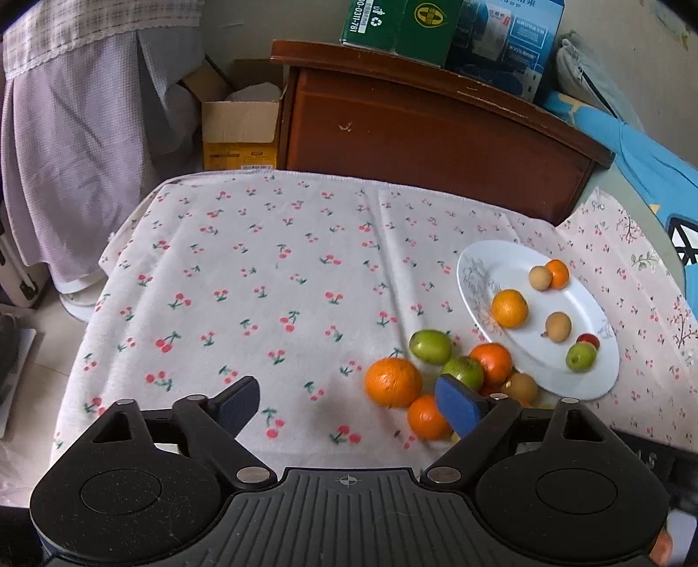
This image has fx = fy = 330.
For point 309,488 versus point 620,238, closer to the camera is point 309,488.
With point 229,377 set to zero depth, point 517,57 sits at 22.7 cm.
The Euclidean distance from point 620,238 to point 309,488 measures 49.8 cm.
